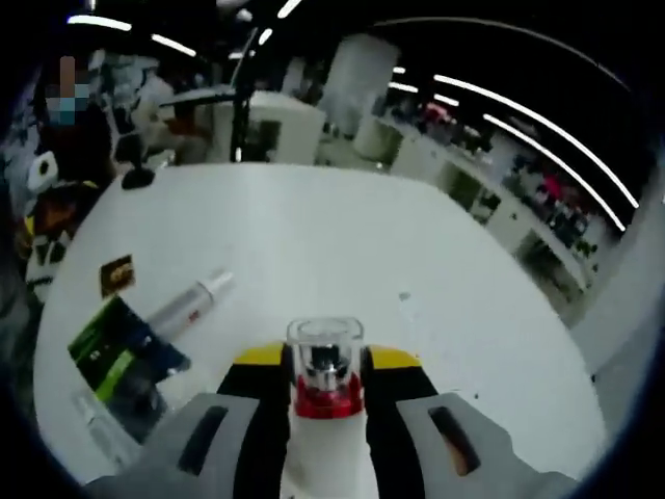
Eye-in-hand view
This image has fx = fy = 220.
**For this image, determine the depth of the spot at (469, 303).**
35.4 cm.

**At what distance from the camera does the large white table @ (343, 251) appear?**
37.4 cm.

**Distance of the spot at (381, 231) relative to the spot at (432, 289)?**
16.2 cm.

